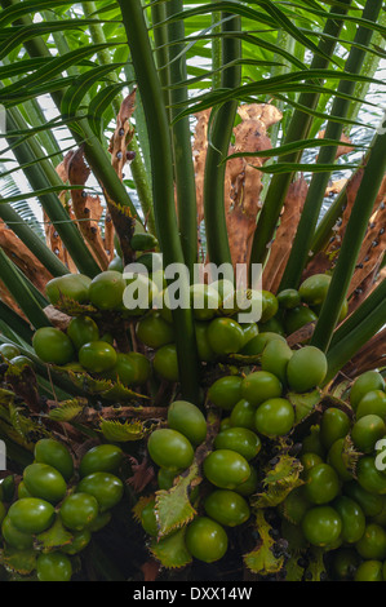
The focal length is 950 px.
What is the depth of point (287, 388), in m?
0.905
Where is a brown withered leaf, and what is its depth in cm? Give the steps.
Pixel: (118, 162)
Edge pixels: (124, 262), (125, 97)
Apparent span = sqrt((125 - 124)**2 + (262 - 97)**2) = 165 px
Real span ~ 19.4 cm
Depth = focal length * real span / apparent span = 950 * 19.4 / 165 = 111.7 cm
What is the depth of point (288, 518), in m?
0.909
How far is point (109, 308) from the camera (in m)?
0.931
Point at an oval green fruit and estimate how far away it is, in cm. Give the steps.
Pixel: (102, 488)
Edge pixels: (80, 481), (121, 497)
Apparent span = sqrt((121 - 80)**2 + (497 - 481)**2) = 44 px
Real span ~ 4.2 cm
Depth = focal length * real span / apparent span = 950 * 4.2 / 44 = 90.7 cm
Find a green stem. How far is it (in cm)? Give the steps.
Pixel: (220, 147)
Edge pixels: (212, 261), (227, 13)
Apparent span = sqrt((227 - 212)**2 + (261 - 13)**2) = 248 px
Real span ~ 25.9 cm
Depth = focal length * real span / apparent span = 950 * 25.9 / 248 = 99.2 cm
